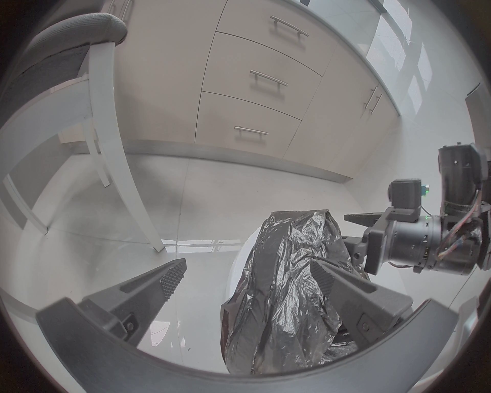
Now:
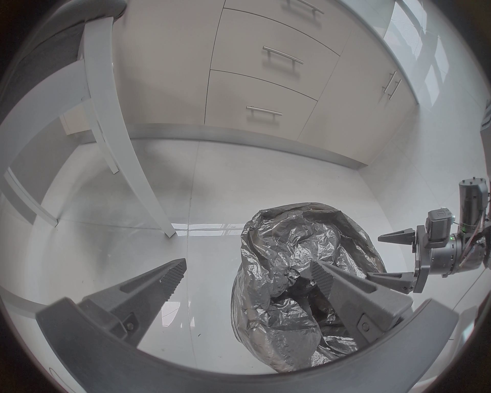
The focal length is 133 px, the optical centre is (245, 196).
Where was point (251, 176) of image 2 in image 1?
[240, 193]
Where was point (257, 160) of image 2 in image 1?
[245, 177]
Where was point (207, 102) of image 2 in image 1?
[198, 122]
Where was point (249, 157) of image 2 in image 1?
[238, 175]
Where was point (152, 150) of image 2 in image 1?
[143, 165]
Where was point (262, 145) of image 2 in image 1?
[250, 163]
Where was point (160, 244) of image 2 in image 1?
[149, 259]
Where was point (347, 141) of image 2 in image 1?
[331, 156]
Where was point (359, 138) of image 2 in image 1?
[343, 153]
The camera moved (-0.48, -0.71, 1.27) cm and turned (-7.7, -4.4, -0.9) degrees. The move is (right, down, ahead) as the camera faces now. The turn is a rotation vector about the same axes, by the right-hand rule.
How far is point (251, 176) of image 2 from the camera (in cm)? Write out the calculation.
In image 1: (240, 193)
Lens distortion: small
With the camera's turn undone = (240, 193) rotated by (7.7, 4.4, 0.9) degrees = (250, 175)
Shift in x = 250 - 251 = -1 px, too small to triangulate
Depth by eye ≈ 55.4 cm
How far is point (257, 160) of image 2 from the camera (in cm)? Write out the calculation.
In image 1: (245, 177)
Lens distortion: small
With the camera's turn undone = (245, 177) rotated by (7.7, 4.4, 0.9) degrees = (256, 158)
Shift in y = 158 - 160 = -2 px, too small to triangulate
Depth by eye ≈ 63.3 cm
